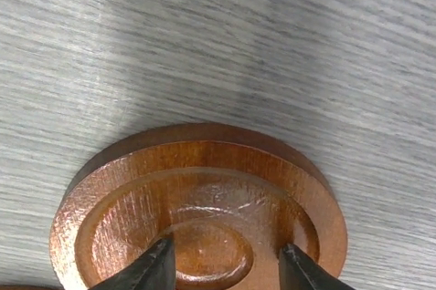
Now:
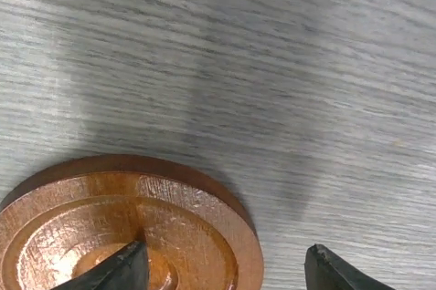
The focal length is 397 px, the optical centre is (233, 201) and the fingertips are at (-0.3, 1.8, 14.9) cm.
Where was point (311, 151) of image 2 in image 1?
[416, 136]
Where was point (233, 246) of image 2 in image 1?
[320, 233]
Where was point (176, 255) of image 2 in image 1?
[256, 238]
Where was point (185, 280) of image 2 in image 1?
[259, 265]
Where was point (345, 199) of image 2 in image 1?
out of view
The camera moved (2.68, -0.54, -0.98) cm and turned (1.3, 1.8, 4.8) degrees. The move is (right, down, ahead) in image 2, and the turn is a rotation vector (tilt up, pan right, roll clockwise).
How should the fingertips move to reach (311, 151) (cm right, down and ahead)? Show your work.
Same point in image 1: (416, 136)
Lens distortion: small
Without the rotation = (416, 136) rotated by (-1.3, -1.8, -4.8) degrees = (395, 132)
Parallax in x = 395 − 311 = 84 px
Pixels from centre = 395 − 233 = 162 px
Depth = (focal length × move right − pixels from centre × move ahead) / parallax = (397 × 2.68 − 162 × (-0.98)) / 84 = (1063.96 − (-158.76)) / 84 = 1222.72 / 84 = 14.6 cm
Right of the camera = (x − centre x) × depth / focal length = (311 − 233) × 14.6 / 397 = 2.9 cm
Down from the camera = (y − centre y) × depth / focal length = (151 − 201) × 14.6 / 397 = -1.8 cm
From the fingertips = (right, down, depth) − fingertips = (2.9, -1.8, 14.6) − (-0.3, 1.8, 14.9) = (3.2, -3.6, -0.3) cm
Would the fingertips close on that exact spot? no
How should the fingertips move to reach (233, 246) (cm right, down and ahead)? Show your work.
Same point in image 1: (320, 233)
Lens distortion: small
Without the rotation = (320, 233) rotated by (-1.3, -1.8, -4.8) degrees = (310, 235)
Parallax in x = 310 − 233 = 77 px
Pixels from centre = 310 − 233 = 77 px
Depth = (focal length × move right − pixels from centre × move ahead) / parallax = (397 × 2.68 − 77 × (-0.98)) / 77 = (1063.96 − (-75.46)) / 77 = 1139.42 / 77 = 14.8 cm
Right of the camera = (x − centre x) × depth / focal length = (233 − 233) × 14.8 / 397 = 0.0 cm
Down from the camera = (y − centre y) × depth / focal length = (246 − 201) × 14.8 / 397 = 1.7 cm
From the fingertips = (right, down, depth) − fingertips = (0.0, 1.7, 14.8) − (-0.3, 1.8, 14.9) = (0.3, -0.1, -0.1) cm
Would the fingertips close on that exact spot? yes
